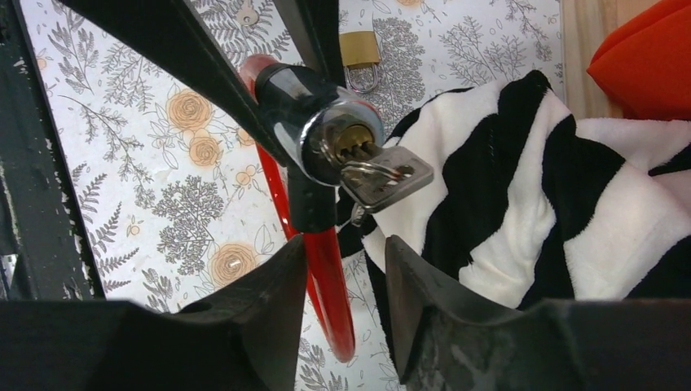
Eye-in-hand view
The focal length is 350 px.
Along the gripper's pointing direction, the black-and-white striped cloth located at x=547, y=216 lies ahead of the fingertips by 62 mm.
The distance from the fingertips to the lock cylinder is 73 mm.
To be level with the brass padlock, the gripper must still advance 234 mm.
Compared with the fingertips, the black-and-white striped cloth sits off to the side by 136 mm right.
